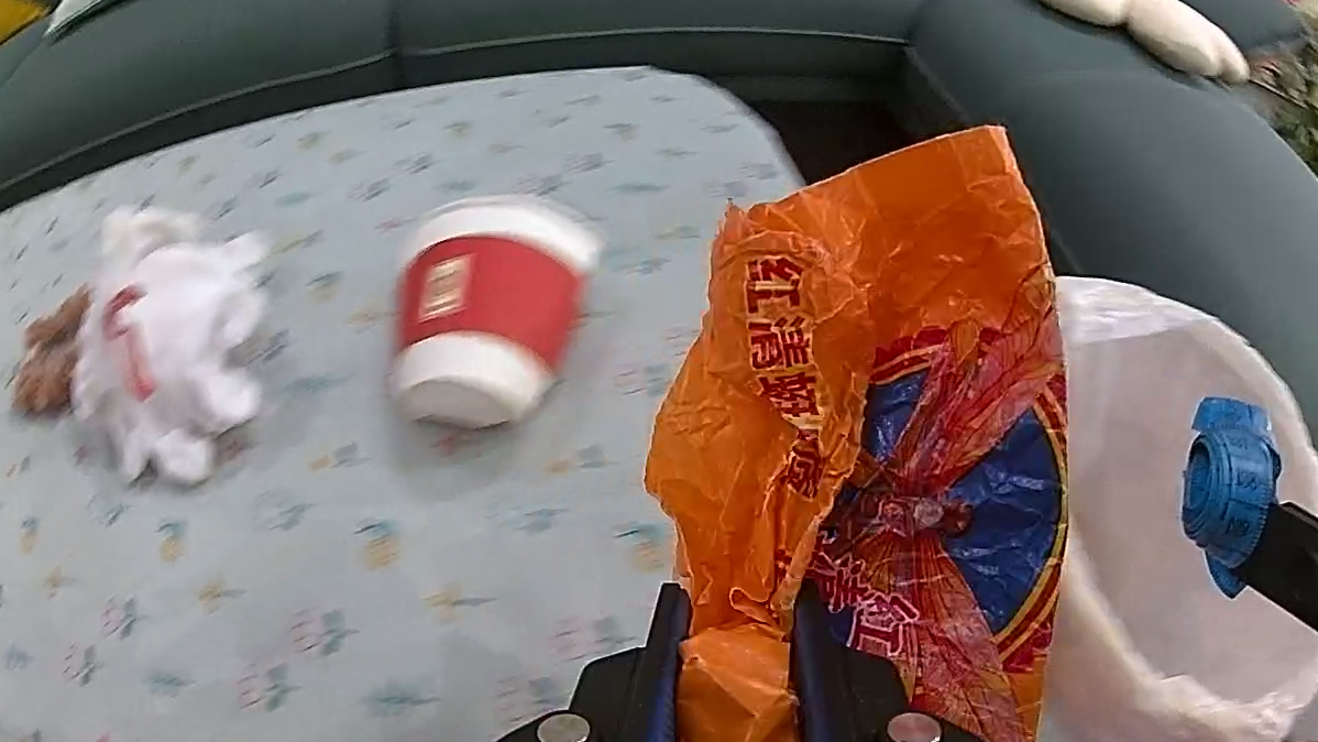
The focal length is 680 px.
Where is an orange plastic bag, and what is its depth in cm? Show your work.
Pixel: (897, 288)
Opposite edges: (673, 518), (1064, 518)
Size in pixels = 1064 - 673 = 391 px
Real size: about 7.3 cm
Depth = focal length * real size / size in pixels = 680 * 7.3 / 391 = 12.7 cm
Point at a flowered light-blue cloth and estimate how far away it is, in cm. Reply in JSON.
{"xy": [230, 672], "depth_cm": 17.7}
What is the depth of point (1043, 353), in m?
0.115
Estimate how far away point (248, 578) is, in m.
0.197
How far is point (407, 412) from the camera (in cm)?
24.5
